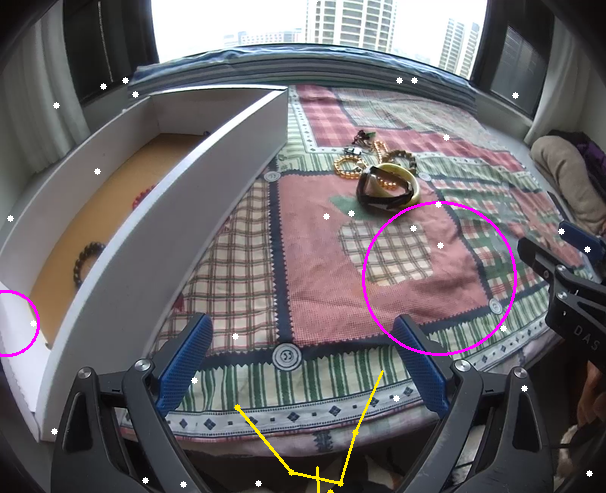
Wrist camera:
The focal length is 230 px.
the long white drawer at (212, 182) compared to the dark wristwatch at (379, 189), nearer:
The long white drawer
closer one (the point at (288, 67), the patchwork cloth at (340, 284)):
The patchwork cloth at (340, 284)
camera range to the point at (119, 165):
13.4 inches
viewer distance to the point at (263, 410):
5.9 inches
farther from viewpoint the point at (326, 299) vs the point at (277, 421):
The point at (326, 299)
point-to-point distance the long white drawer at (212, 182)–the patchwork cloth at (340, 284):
6.4 inches
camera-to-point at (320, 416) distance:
6.0 inches
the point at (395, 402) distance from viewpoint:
6.2 inches
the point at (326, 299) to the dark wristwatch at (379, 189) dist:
6.3 inches
